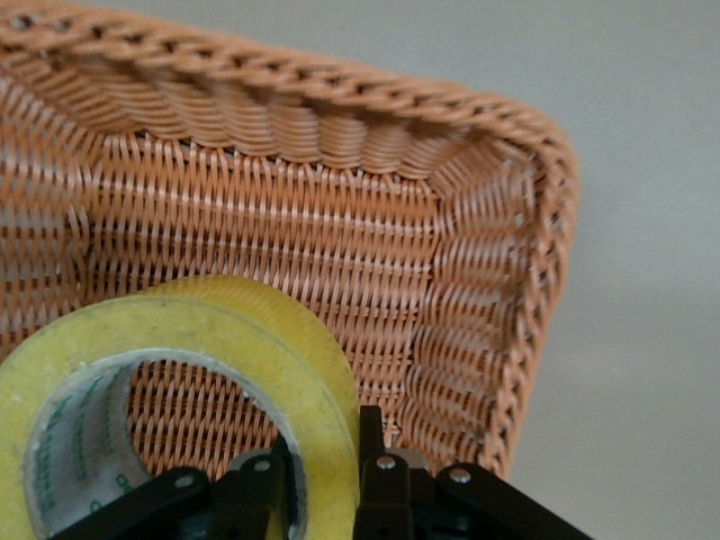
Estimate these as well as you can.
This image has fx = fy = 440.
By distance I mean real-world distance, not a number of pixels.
Based on this photo, what's the distance between pixel (237,83) and pixel (399,376)? Use a full sentence.
The direct distance between pixel (237,83) and pixel (399,376) works out to 16.2 cm.

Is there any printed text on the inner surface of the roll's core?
Yes, there is.

Find the distance between pixel (596,438) and the tape @ (242,333). Use a full sentence.
The distance separating pixel (596,438) and the tape @ (242,333) is roughly 24.2 cm.

Who's farther from the camera here, the tape @ (242,333) or pixel (369,138)? Use a full sentence.
In terms of distance to the camera, between the tape @ (242,333) and pixel (369,138) the larger belongs to pixel (369,138).

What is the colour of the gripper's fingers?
The gripper's fingers are black.

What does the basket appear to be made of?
Woven wicker or wicker-like plastic

